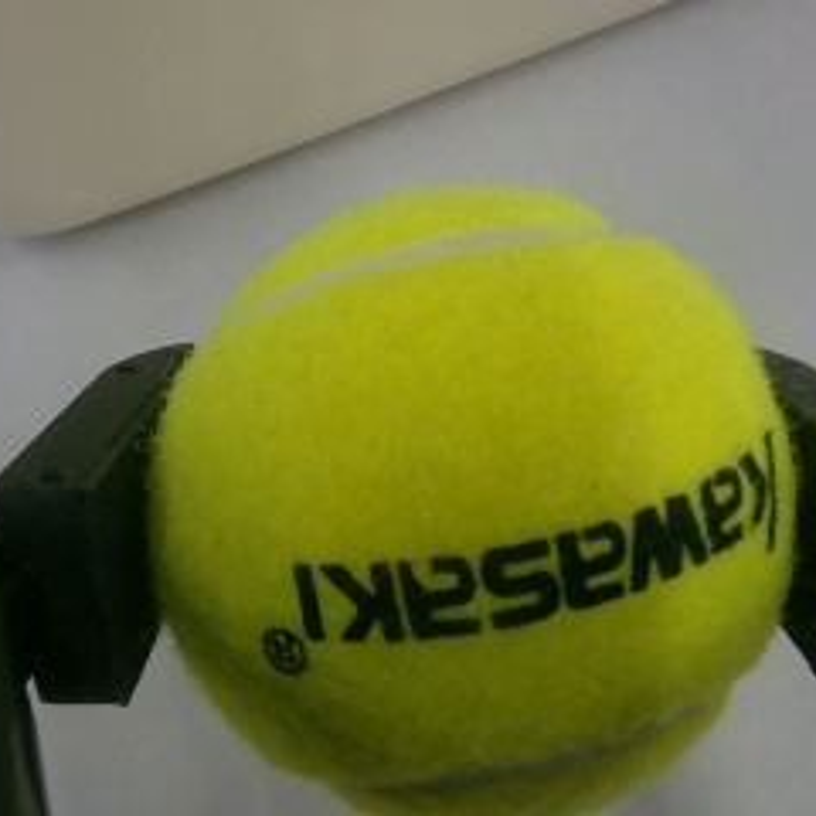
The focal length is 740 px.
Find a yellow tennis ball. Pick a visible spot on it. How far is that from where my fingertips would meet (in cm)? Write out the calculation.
Where the fingertips would meet: at (455, 450), depth ≈ 11.2 cm
Yellow tennis ball: at (474, 464), depth ≈ 6.3 cm
Ahead = object depth - fingertip depth = 6.3 - 11.2 = -4.9 cm
Right of the fingertips ≈ -0.2 cm
Down from the fingertips ≈ -0.2 cm
Straight-line distance = √(ahead² + right² + down²) = √((-4.9)² + (-0.2)² + (-0.2)²) = 4.9 cm
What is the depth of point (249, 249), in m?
0.17
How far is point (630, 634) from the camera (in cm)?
6.5
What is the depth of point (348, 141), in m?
0.18
